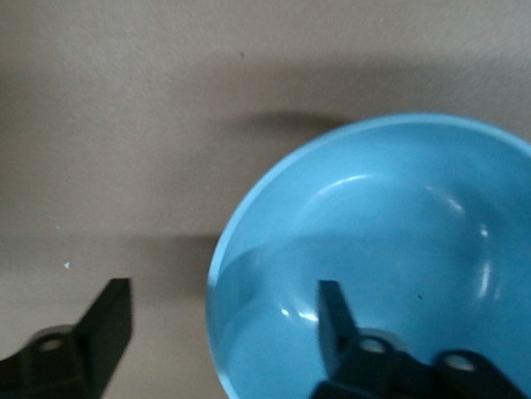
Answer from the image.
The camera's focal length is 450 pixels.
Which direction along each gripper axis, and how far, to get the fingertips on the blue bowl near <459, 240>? 9.9 cm right, 2.0 cm up, 2.8 cm forward
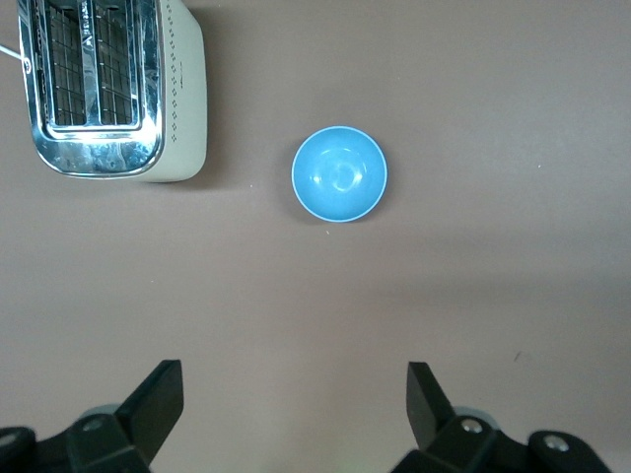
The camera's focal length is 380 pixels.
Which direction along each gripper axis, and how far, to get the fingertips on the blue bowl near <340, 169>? 4.2 cm right, 13.2 cm up, 42.0 cm forward
